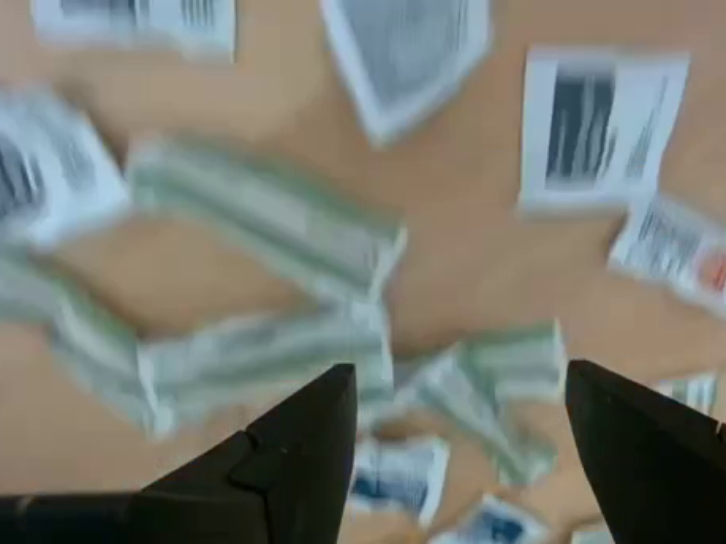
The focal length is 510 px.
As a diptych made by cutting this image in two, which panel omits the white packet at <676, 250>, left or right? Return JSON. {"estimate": "left"}
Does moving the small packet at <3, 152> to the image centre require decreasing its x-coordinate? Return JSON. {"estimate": "no"}
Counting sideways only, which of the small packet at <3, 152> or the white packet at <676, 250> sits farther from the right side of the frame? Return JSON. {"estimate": "the small packet"}
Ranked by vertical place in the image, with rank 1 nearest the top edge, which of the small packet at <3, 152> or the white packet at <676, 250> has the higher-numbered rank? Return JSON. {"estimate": "the white packet"}
